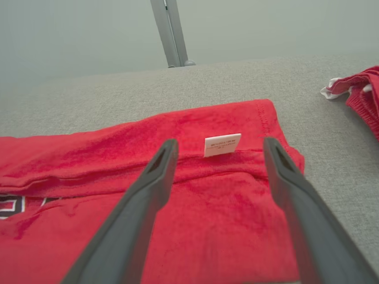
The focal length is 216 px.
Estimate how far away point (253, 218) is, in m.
0.155
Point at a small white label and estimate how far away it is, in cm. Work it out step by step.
Position in the image: (222, 145)
Edge pixels: (204, 148), (238, 142)
Size in the image = sqrt((238 - 204)^2 + (148 - 142)^2) = 35 px
Physical size ≈ 3.0 cm
Distance from the camera = focal length * physical size / size in the image = 216 * 3.0 / 35 = 18.5 cm
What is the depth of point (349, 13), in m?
0.626
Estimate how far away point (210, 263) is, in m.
0.141
